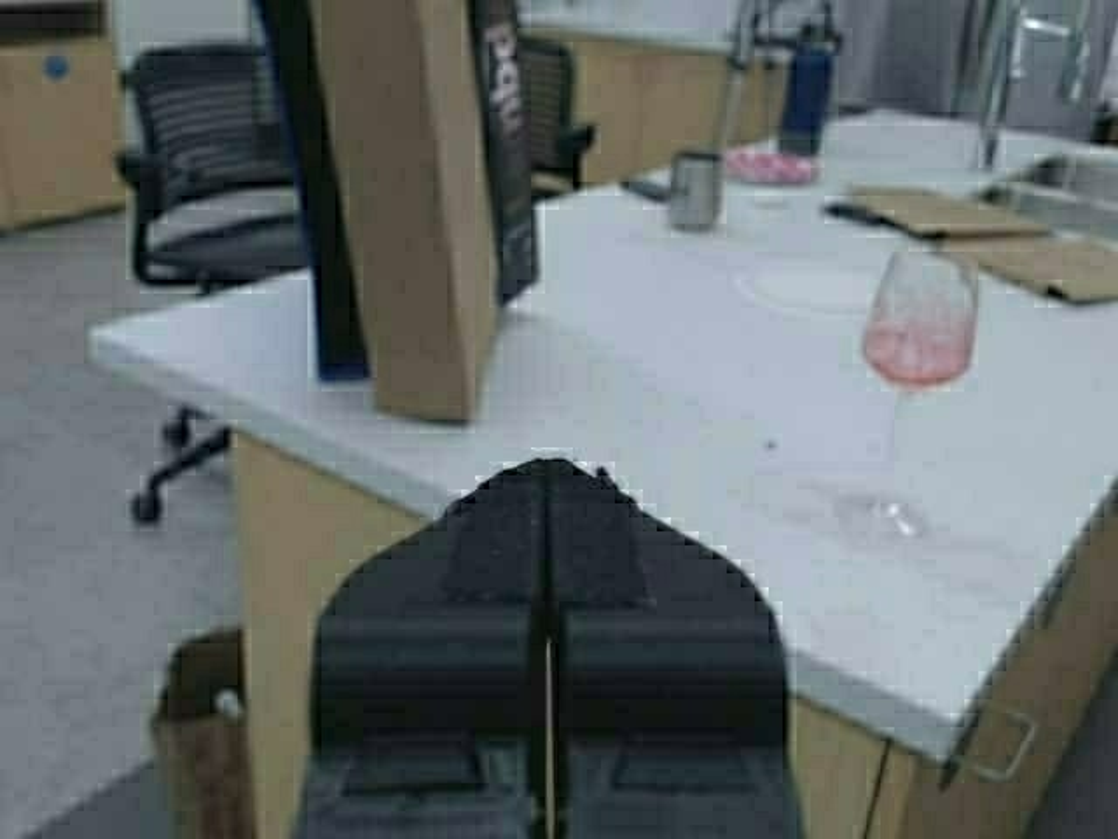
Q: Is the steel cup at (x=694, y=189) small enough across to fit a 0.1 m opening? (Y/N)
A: Y
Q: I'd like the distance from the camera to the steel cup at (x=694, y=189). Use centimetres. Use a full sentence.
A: Relative to the camera, the steel cup at (x=694, y=189) sits at a depth of 163.8 cm.
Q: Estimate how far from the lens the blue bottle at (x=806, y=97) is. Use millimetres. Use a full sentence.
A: Along the camera's viewing axis, the blue bottle at (x=806, y=97) is 2169 mm out.
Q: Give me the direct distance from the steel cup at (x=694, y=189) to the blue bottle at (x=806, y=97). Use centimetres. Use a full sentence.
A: In the real scene, the steel cup at (x=694, y=189) and the blue bottle at (x=806, y=97) are separated by 66.2 cm, point to point.
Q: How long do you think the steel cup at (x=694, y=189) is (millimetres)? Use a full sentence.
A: The overall length of the steel cup at (x=694, y=189) works out to 114 mm.
